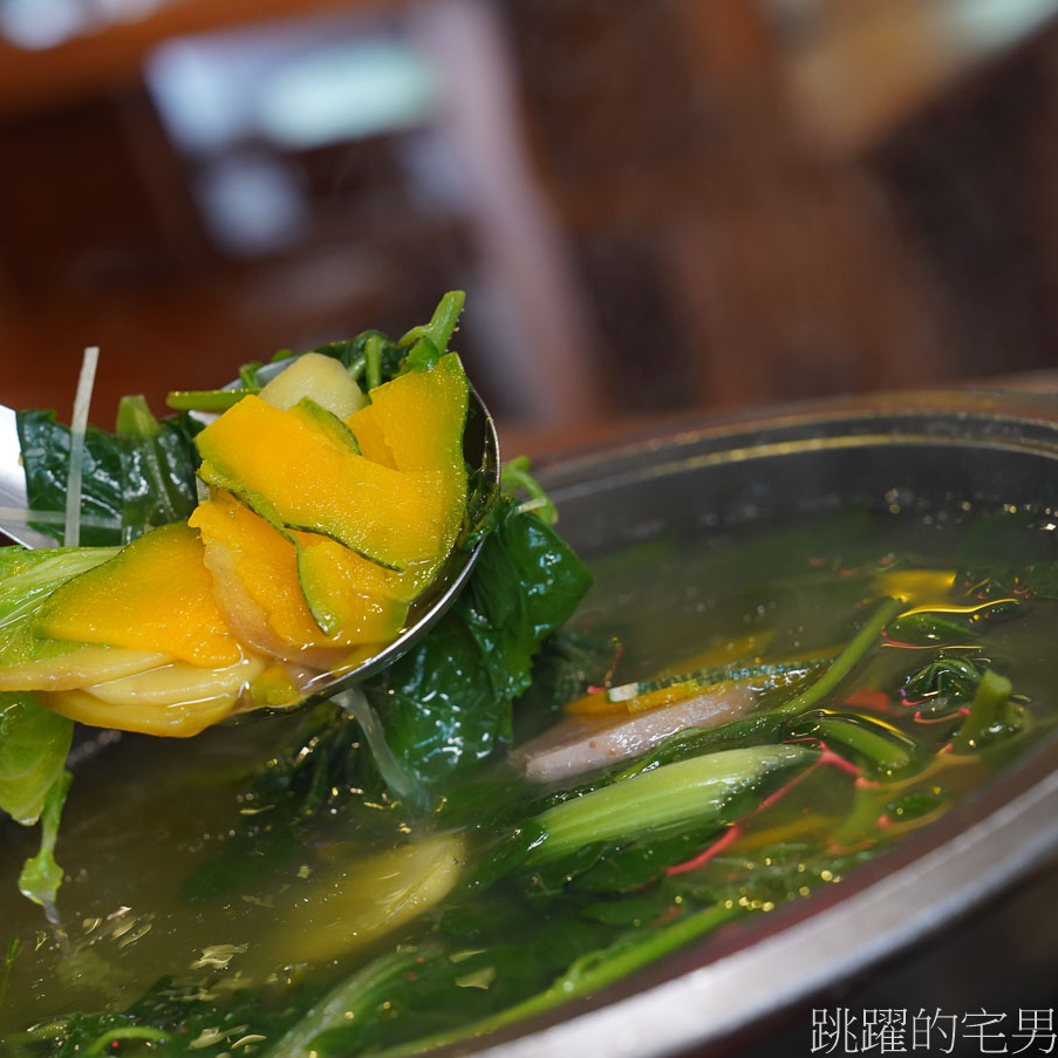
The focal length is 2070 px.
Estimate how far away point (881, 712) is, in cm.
37.6
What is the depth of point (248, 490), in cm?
37.9
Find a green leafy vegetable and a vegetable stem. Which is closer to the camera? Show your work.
Green leafy vegetable: pixel (480, 652), depth ≈ 42.2 cm
Vegetable stem: pixel (662, 799), depth ≈ 36.7 cm
Compare the depths: 36.7 < 42.2
Answer: vegetable stem
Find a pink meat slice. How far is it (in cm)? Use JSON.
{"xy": [623, 735], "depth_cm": 39.6}
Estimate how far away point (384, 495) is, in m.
0.38
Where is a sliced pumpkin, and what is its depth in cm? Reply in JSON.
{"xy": [327, 487], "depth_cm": 37.6}
